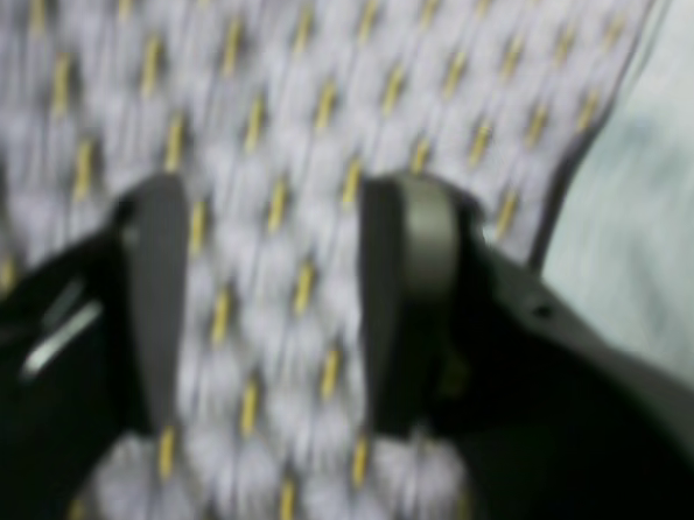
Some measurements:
more distant: the spot at pixel 200,231 or the spot at pixel 567,297 - the spot at pixel 567,297
more distant: the spot at pixel 42,358 or the spot at pixel 307,196 - the spot at pixel 307,196
more distant: the spot at pixel 498,426 or the spot at pixel 229,364 - the spot at pixel 229,364
est. distance the spot at pixel 567,297 to the spot at pixel 200,231 - 0.137 meters
the spot at pixel 278,342 range from camera - 0.198 meters
